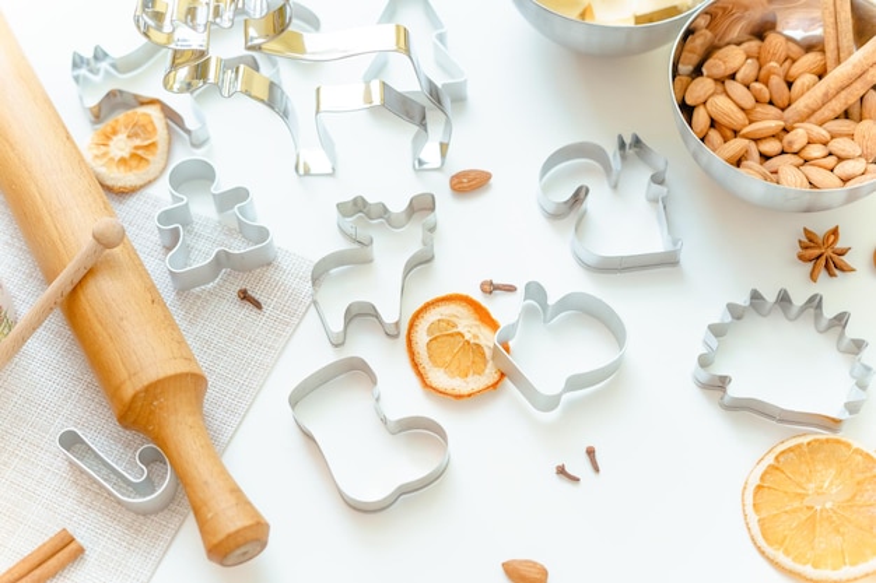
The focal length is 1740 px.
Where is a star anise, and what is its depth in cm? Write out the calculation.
Location: (823, 253)
Edge pixels: (803, 234), (854, 270)
Size in pixels = √((854 − 803)² + (270 − 234)²) = 62 px
Actual size ≈ 3.0 cm
Distance = focal length × actual size ÷ size in pixels = 1740 × 3.0 ÷ 62 = 84.2 cm
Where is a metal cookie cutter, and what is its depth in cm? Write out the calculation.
Location: (791, 315)
Edge pixels: (704, 340), (869, 383)
Size in pixels = √((869 − 704)² + (383 − 340)²) = 171 px
Actual size ≈ 7.9 cm
Distance = focal length × actual size ÷ size in pixels = 1740 × 7.9 ÷ 171 = 80.4 cm
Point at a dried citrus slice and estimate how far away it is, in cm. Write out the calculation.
Location: (454, 346)
Edge pixels: (437, 298), (470, 396)
Size in pixels = √((470 − 437)² + (396 − 298)²) = 103 px
Actual size ≈ 4.9 cm
Distance = focal length × actual size ÷ size in pixels = 1740 × 4.9 ÷ 103 = 82.8 cm
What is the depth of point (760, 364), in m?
0.820
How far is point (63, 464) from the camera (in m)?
0.793
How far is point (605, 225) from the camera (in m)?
0.857
